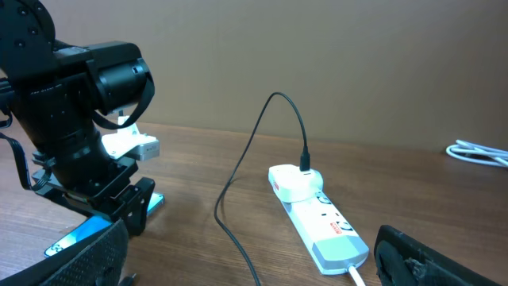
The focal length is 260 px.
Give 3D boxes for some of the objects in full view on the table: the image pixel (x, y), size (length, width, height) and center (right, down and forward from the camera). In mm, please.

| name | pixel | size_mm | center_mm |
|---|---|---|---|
| white power strip | [335, 247] | [188, 66, 53] | [76, 89, 356] |

